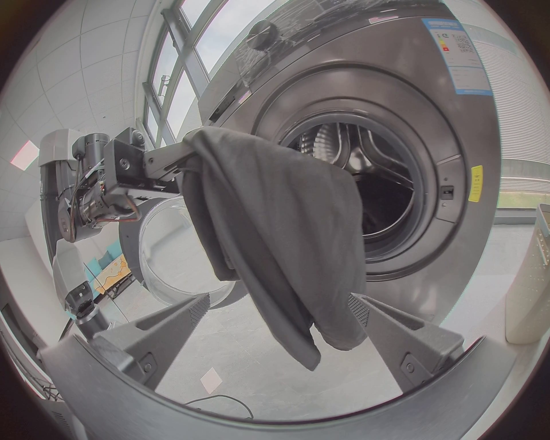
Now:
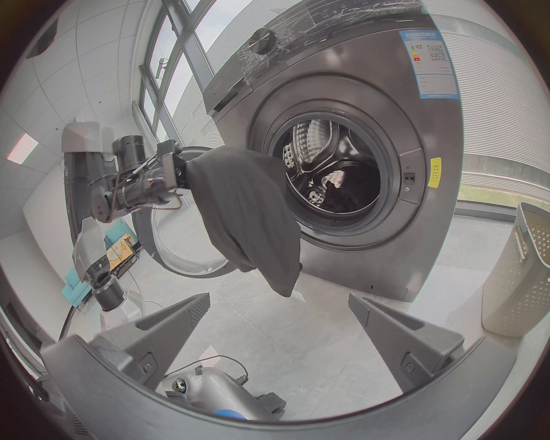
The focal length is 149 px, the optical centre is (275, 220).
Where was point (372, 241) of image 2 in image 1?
[398, 267]
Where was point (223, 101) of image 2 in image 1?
[219, 110]
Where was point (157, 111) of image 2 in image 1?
[160, 128]
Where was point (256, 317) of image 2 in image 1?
[261, 351]
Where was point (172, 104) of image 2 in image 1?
[176, 124]
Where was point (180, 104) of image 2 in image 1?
[184, 124]
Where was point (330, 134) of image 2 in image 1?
[339, 146]
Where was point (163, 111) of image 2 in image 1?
[166, 129]
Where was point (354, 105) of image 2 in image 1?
[379, 103]
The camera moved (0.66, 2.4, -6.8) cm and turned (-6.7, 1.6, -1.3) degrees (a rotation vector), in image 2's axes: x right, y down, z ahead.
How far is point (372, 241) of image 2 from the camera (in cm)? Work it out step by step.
In image 1: (398, 267)
Lens distortion: too large to triangulate
Depth: about 33.9 cm
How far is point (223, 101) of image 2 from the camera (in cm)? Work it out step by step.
In image 1: (219, 110)
Lens distortion: too large to triangulate
Depth: about 32.7 cm
